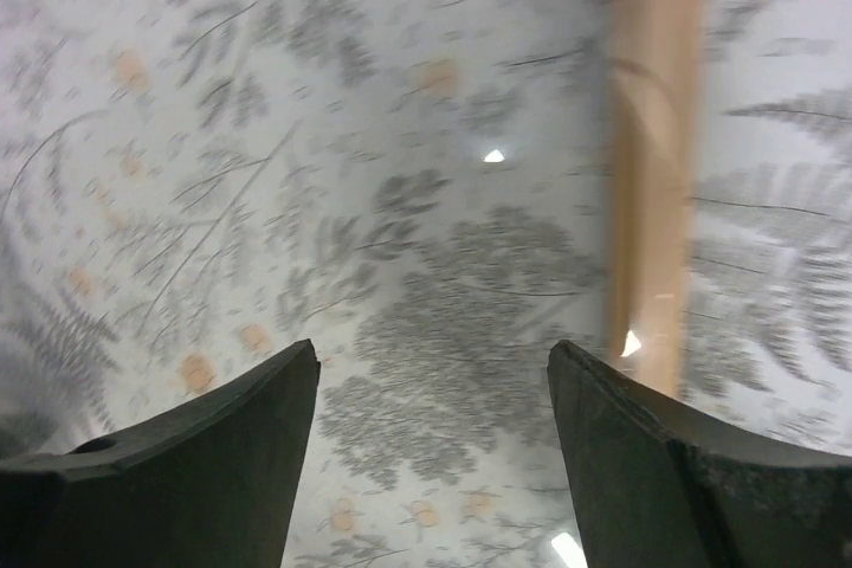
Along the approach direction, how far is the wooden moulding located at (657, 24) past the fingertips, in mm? 85 mm
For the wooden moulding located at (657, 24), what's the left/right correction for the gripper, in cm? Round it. 7 cm to the right
